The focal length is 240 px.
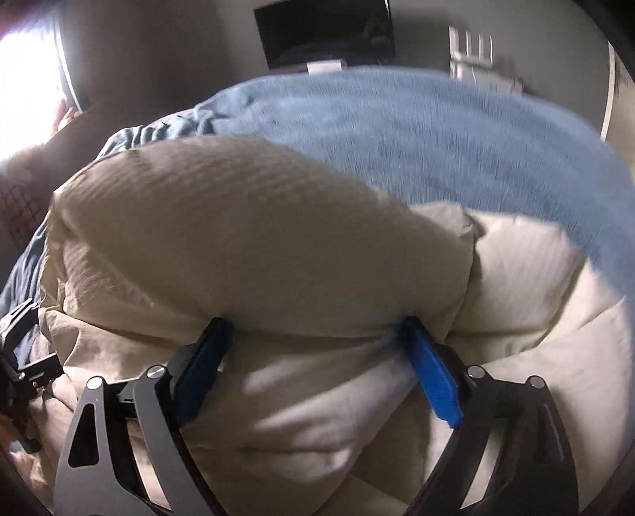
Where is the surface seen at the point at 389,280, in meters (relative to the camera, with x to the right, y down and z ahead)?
(0.028, 0.008, 0.092)

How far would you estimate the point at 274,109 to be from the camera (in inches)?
14.17

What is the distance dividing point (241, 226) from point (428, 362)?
0.084 metres

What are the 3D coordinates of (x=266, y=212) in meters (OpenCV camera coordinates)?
(-0.017, -0.016, 0.080)

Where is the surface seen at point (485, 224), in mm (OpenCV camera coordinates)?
(95, -20, 113)

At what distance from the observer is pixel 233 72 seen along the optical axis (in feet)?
4.100

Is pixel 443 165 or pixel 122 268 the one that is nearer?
pixel 122 268

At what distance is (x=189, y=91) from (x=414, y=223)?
2.091 m

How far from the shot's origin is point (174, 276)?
84mm

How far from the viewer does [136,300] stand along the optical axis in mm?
89

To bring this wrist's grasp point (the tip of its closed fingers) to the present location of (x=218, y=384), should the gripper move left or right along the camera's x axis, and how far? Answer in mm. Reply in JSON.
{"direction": "left", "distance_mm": 42}

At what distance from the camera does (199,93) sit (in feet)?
4.549

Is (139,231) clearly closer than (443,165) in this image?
Yes

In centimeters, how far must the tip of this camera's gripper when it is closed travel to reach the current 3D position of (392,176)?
15.8

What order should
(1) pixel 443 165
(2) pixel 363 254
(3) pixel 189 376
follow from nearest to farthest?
(3) pixel 189 376 → (2) pixel 363 254 → (1) pixel 443 165

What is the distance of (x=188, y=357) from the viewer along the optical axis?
0.075 m

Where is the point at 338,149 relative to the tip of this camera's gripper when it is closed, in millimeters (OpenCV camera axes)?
(23, -160, 123)

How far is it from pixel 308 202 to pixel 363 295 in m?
0.041

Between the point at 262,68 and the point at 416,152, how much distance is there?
61.40 inches

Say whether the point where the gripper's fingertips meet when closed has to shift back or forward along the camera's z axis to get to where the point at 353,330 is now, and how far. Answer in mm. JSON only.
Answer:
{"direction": "back", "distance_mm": 31}

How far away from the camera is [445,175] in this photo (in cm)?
19.6

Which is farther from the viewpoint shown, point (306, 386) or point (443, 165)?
point (443, 165)

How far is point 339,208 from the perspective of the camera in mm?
83

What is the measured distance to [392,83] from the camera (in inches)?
11.27

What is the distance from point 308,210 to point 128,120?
6.818 feet

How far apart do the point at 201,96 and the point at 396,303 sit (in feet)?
6.687

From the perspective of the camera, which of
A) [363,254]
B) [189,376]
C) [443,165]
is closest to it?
[189,376]
